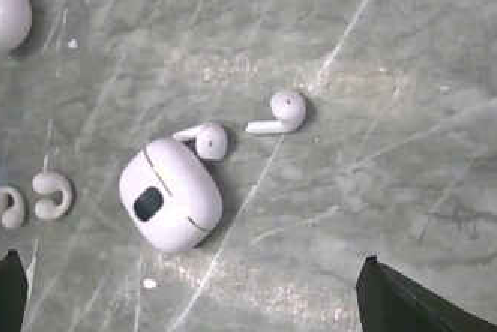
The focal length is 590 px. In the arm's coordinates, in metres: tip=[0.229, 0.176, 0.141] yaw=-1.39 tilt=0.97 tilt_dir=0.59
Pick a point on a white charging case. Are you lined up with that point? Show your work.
White charging case: at (171, 196)
Spot straight below the gripper: (352, 237)
Gap right in the picture: about -0.079 m
Gap up in the picture: about 0.018 m
Picture right, in the arm's axes = (cos(yaw), sin(yaw)) = (cos(-1.39), sin(-1.39)) = (0.180, -0.984)
Picture up, in the arm's axes = (-sin(yaw), cos(yaw)) = (0.984, 0.180)
Move = gap right * picture right + gap up * picture up = -0.079 * (0.180, -0.984) + 0.018 * (0.984, 0.180) = (0.003, 0.081) m
Goal = tip + move = (0.229, 0.176) + (0.003, 0.081) = (0.232, 0.257) m
Length of the move = sqrt(0.003^2 + 0.081^2) = 0.081 m
Lined up (within 0.02 m)? 0.081 >= 0.02, so no
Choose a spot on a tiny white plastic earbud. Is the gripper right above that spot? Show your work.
Tiny white plastic earbud: at (287, 105)
Spot straight below the gripper: (352, 237)
Gap right in the picture: about -0.026 m
Gap up in the picture: about 0.058 m
Picture right, in the arm's axes = (cos(yaw), sin(yaw)) = (cos(-1.39), sin(-1.39)) = (0.180, -0.984)
Picture up, in the arm's axes = (-sin(yaw), cos(yaw)) = (0.984, 0.180)
Move = gap right * picture right + gap up * picture up = -0.026 * (0.180, -0.984) + 0.058 * (0.984, 0.180) = (0.052, 0.036) m
Goal = tip + move = (0.229, 0.176) + (0.052, 0.036) = (0.281, 0.212) m
Length of the move = sqrt(0.052^2 + 0.036^2) = 0.063 m
Lined up (within 0.02 m)? 0.063 >= 0.02, so no
